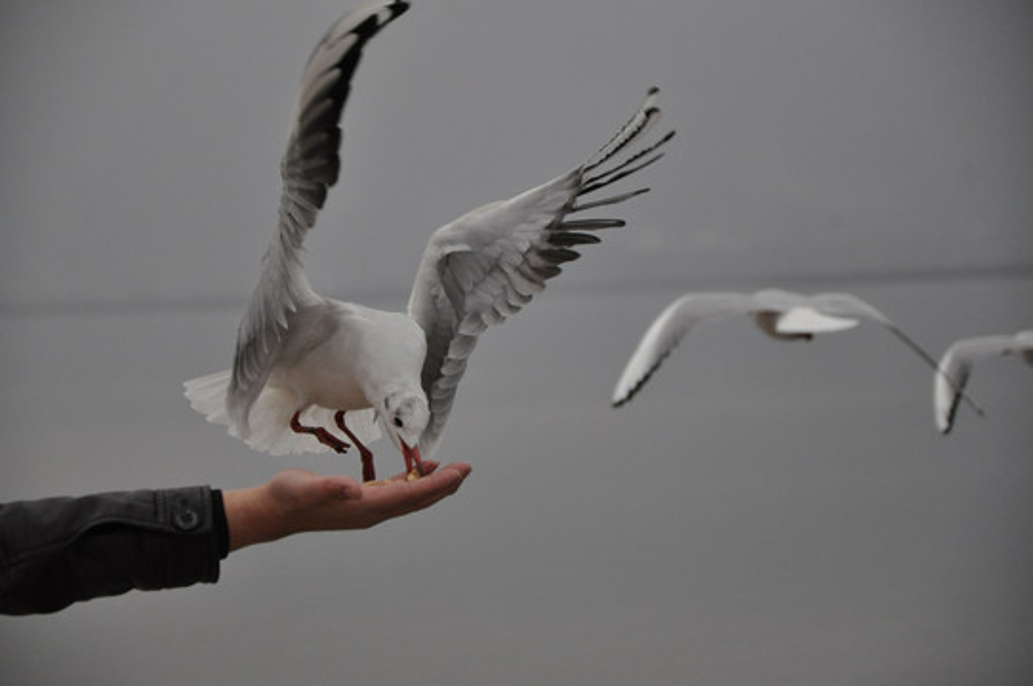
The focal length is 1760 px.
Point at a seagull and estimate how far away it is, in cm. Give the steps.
Location: (765, 315)
Opposite edges: (639, 342), (879, 311)
Apparent size = √((879 − 639)² + (342 − 311)²) = 242 px
Real size ≈ 56.0 cm
Depth = focal length × real size ÷ apparent size = 1760 × 56.0 ÷ 242 = 407.3 cm
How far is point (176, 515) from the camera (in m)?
2.486
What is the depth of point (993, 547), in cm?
465.4
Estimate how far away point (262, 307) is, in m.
2.845
